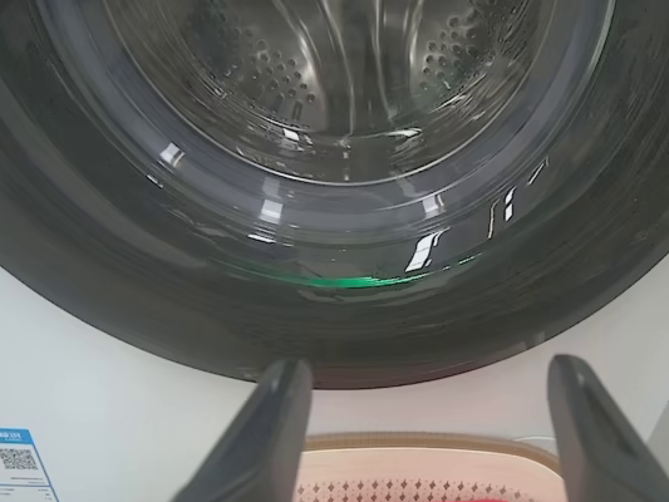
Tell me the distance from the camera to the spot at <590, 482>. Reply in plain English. Roughly 7.6 cm from the viewpoint.
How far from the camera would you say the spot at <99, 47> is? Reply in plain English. Roughly 40.3 cm from the viewpoint.
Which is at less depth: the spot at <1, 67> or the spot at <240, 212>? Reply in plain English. That's the spot at <1, 67>.
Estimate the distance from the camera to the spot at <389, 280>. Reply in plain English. Its depth is about 41.3 cm.
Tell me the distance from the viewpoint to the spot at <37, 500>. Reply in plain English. I'd say 57.4 cm.
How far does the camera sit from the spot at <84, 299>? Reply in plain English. Around 41.4 cm.
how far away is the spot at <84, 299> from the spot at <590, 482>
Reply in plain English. Roughly 38.9 cm in a straight line.
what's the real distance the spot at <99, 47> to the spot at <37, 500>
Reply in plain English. Best guess: 41.0 cm.
